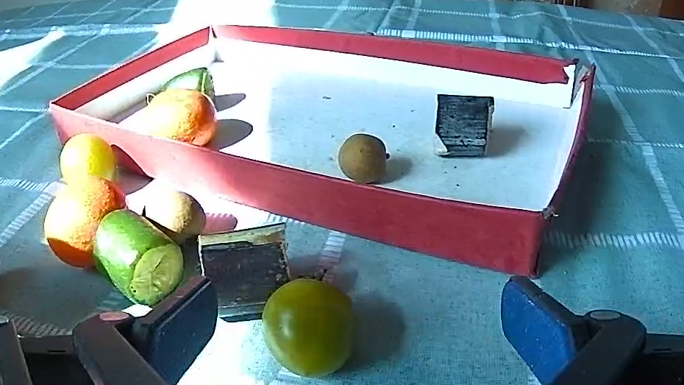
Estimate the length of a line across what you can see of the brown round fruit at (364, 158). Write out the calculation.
True size ≈ 2.6 cm
Edges: (338, 152), (385, 163)
Apparent size = √((385 − 338)² + (163 − 152)²) = 48 px
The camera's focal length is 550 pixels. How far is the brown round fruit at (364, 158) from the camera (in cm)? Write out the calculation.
Depth = focal length × true size / apparent size = 550 × 2.6 / 48 = 29.8 cm
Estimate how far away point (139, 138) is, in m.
0.290
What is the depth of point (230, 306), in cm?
20.1
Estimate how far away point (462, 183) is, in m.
0.295
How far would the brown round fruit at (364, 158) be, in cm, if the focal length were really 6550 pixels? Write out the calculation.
Depth = focal length × true size / apparent size = 6550 × 2.6 / 48 = 354.8 cm
